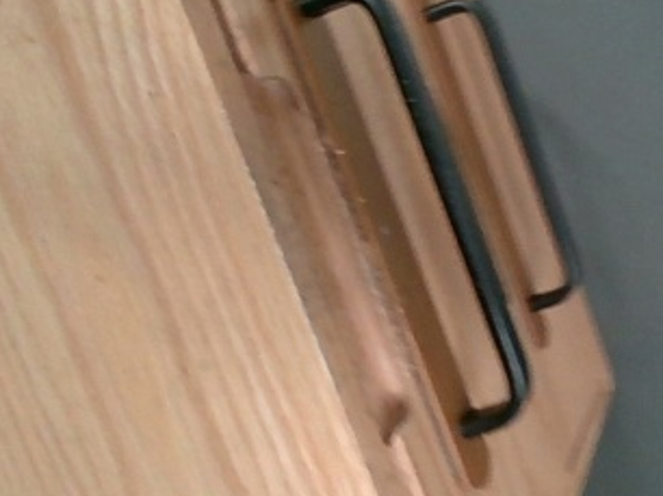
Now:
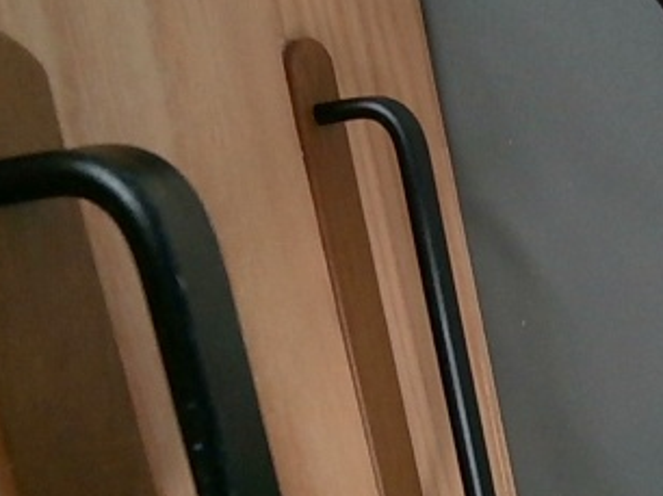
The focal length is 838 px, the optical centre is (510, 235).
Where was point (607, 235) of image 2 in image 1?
[618, 95]
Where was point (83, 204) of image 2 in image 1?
[342, 24]
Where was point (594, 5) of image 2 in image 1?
out of view
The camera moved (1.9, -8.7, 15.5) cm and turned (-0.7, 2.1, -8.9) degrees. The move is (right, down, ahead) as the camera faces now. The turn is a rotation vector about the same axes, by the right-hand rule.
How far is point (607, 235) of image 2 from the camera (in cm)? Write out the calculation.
In image 1: (618, 95)
Lens distortion: small
With the camera's turn undone = (618, 95) rotated by (0.7, -2.1, 8.9) degrees = (608, 101)
Disparity in y = 101 − 235 = -134 px
Pixels from centre = 101 − 235 = -134 px
Depth = (focal length × move down − pixels from centre × move ahead) ÷ disparity = (838 × (-8.7) − (-134) × 15.5) ÷ (-134) = (-7290.6 − (-2077)) ÷ (-134) = -5213.6 ÷ (-134) = 38.9 cm
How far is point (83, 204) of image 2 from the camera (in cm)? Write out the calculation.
In image 1: (342, 24)
Lens distortion: small
With the camera's turn undone = (342, 24) rotated by (0.7, -2.1, 8.9) degrees = (345, -15)
Disparity in x = 345 − 83 = 262 px
Pixels from centre = 345 − 510 = -165 px
Depth = (focal length × move right − pixels from centre × move ahead) ÷ disparity = (838 × 1.9 − (-165) × 15.5) ÷ 262 = (1592.2 − (-2557.5)) ÷ 262 = 4149.7 ÷ 262 = 15.8 cm
